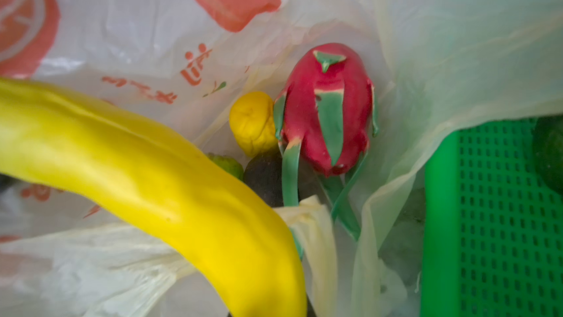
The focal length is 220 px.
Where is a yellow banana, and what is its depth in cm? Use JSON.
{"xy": [40, 132], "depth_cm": 6.1}
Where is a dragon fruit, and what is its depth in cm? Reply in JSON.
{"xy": [325, 102], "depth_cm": 17.1}
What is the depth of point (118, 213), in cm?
6.7
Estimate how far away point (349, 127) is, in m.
0.179
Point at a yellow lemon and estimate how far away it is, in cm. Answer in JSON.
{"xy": [253, 109], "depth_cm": 23.3}
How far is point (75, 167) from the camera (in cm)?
6.2
